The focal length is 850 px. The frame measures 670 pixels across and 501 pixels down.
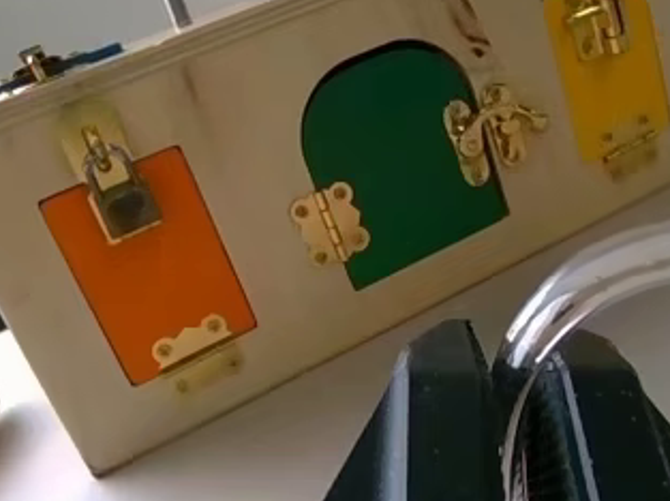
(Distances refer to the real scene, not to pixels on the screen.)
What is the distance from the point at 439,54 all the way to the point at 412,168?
0.042 m

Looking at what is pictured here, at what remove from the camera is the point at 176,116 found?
28.2 cm

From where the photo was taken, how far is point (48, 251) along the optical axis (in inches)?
11.04

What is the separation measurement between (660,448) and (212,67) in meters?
0.236

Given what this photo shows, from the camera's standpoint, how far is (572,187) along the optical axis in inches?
13.21

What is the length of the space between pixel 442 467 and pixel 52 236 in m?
0.237

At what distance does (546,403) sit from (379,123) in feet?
0.766

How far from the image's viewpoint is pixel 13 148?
272 mm

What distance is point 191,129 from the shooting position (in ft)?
0.932

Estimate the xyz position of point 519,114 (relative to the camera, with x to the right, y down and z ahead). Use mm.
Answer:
(70, -52, 318)

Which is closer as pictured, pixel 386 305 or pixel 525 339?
pixel 525 339

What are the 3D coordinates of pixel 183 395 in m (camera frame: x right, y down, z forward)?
(-0.053, 0.051, 0.304)

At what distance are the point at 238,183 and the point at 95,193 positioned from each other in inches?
1.83

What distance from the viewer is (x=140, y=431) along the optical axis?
0.990 ft

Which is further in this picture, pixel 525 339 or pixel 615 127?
pixel 615 127

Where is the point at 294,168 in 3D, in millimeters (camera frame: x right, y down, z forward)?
(-13, -28, 297)

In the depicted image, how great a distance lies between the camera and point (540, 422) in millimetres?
76

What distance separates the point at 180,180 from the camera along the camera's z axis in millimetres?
285

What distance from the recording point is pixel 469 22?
0.995 ft

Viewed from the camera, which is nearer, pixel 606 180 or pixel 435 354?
pixel 435 354

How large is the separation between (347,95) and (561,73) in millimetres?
86
